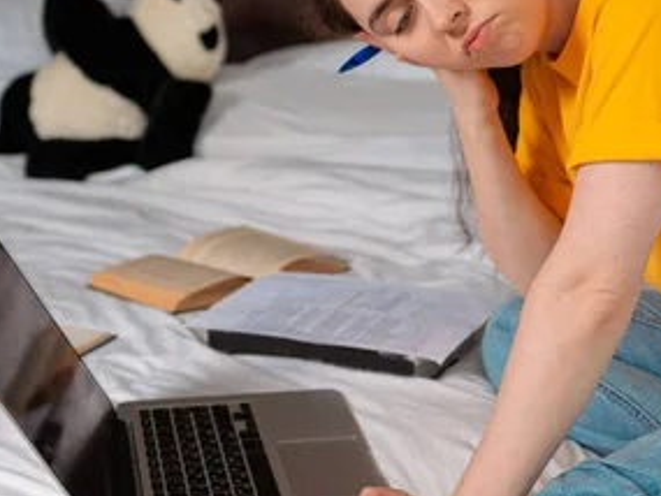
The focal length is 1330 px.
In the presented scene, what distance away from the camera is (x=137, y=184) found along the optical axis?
6.97 ft

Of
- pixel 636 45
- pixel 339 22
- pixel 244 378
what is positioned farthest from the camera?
pixel 244 378

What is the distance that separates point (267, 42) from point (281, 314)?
1247mm

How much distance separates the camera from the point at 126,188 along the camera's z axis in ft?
6.95

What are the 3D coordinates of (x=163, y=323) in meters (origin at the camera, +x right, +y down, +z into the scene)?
(-0.19, 0.08, 1.52)

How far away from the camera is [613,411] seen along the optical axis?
1.16 m

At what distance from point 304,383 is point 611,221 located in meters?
0.52

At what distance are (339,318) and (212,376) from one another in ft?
0.50

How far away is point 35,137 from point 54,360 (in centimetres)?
119

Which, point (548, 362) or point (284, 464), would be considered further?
point (284, 464)

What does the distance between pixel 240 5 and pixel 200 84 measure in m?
0.43

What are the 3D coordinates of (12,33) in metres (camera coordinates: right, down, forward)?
(-0.56, -0.38, 2.37)

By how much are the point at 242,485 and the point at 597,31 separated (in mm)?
465

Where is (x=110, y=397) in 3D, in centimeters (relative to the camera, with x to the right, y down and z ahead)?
(-21, 14, 131)

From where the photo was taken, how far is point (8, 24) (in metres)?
2.38

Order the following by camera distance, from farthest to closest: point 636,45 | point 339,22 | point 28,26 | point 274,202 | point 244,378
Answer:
1. point 28,26
2. point 274,202
3. point 244,378
4. point 339,22
5. point 636,45

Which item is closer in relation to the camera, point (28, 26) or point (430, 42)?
point (430, 42)

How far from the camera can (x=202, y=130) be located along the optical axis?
2197 mm

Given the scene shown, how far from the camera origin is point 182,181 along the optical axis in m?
2.11

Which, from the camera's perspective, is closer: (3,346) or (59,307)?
(3,346)

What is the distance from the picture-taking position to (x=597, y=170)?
895 millimetres

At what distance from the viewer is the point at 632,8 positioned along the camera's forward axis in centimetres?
92

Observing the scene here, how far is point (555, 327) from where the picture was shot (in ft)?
3.01
